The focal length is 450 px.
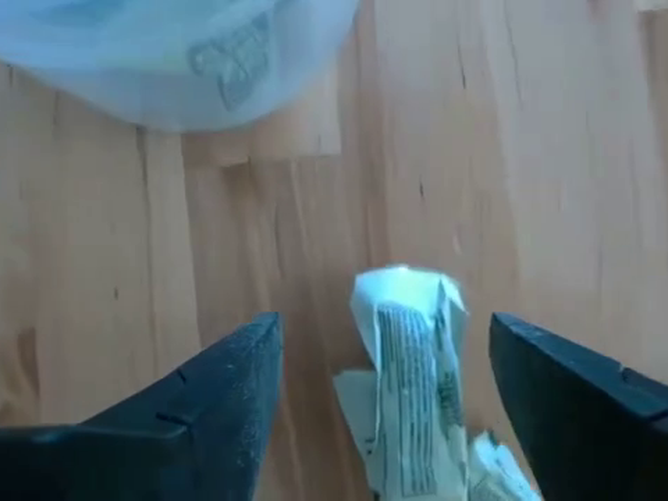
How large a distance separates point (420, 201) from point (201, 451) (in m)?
0.085

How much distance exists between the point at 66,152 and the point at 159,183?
0.028 metres

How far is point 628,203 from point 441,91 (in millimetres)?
60

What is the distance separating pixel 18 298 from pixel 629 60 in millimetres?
182

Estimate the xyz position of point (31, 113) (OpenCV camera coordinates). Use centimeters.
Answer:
(-8.5, -3.8, 12.8)

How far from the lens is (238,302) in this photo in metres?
0.122

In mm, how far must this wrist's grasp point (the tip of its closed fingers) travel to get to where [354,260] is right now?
22

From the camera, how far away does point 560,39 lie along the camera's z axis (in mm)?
126

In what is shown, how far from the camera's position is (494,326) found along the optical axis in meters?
0.101

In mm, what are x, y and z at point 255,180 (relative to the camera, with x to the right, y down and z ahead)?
(-21, -19, 125)

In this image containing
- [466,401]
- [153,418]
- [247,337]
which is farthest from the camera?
[466,401]

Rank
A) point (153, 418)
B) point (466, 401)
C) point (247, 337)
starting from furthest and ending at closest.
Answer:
point (466, 401), point (247, 337), point (153, 418)

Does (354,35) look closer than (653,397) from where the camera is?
No

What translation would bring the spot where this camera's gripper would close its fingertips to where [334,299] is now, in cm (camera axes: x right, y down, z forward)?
(-1.4, -0.6, 1.3)

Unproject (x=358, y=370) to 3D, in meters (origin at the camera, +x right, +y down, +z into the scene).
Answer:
(0.006, 0.031, 0.115)

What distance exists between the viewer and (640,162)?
0.122 meters

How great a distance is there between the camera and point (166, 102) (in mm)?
124

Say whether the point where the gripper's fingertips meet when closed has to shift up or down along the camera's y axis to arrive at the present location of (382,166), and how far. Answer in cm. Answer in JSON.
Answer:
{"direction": "up", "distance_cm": 4.2}

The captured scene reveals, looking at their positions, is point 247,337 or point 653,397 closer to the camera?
point 653,397

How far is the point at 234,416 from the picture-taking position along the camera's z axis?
2.93 inches

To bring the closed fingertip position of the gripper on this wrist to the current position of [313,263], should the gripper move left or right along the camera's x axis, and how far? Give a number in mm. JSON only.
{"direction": "left", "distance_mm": 19}

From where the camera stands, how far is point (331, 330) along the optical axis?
12.1 centimetres

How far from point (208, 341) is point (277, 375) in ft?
0.094

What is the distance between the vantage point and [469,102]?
4.92 inches

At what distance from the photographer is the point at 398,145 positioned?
12.4cm

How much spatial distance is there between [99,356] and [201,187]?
5.3 cm

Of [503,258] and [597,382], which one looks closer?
[597,382]
